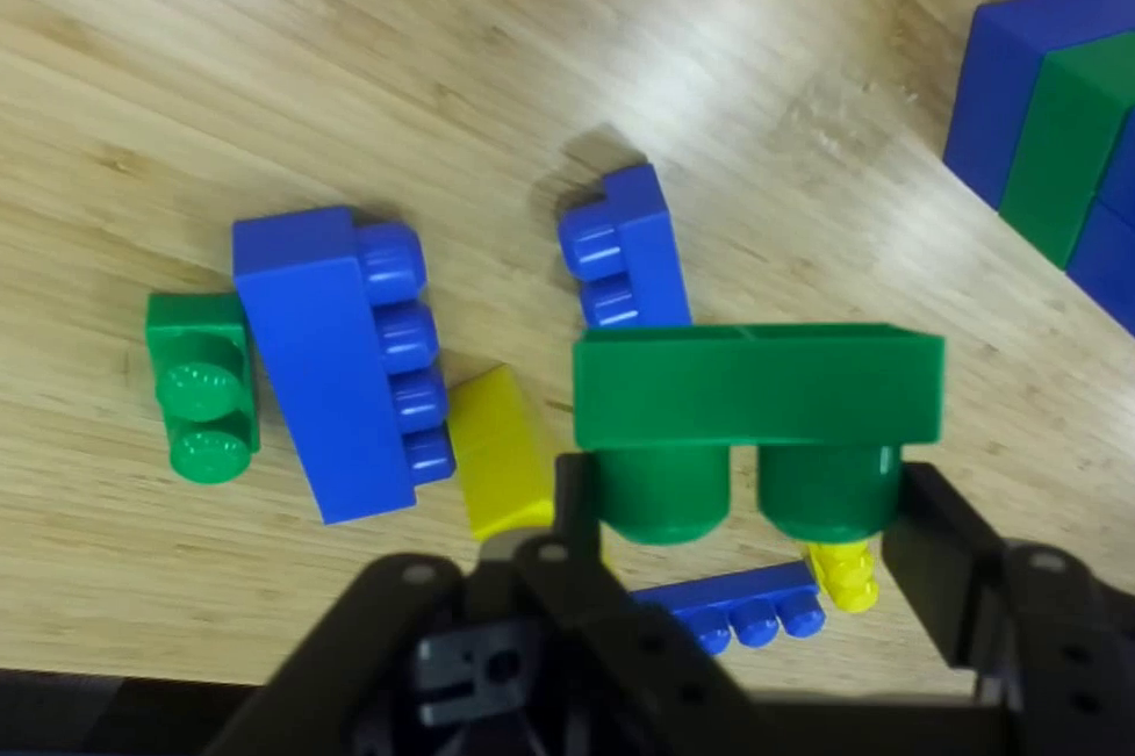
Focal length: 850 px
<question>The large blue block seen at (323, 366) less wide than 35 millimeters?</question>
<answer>no</answer>
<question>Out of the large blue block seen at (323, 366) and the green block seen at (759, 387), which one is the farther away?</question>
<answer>large blue block</answer>
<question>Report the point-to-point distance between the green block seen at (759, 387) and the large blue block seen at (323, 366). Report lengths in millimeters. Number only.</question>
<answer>194</answer>
